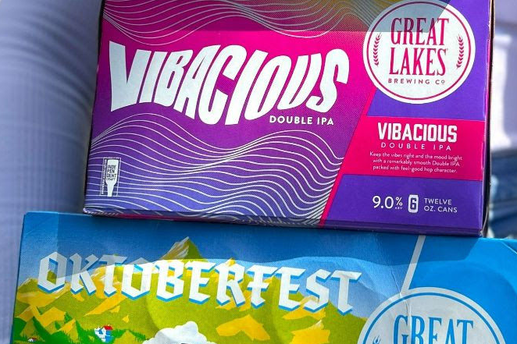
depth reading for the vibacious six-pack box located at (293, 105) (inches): 31
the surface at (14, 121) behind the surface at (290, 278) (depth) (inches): 5
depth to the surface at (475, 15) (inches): 31
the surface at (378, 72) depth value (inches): 31
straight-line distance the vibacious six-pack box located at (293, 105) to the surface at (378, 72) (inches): 2
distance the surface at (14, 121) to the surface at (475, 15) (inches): 12
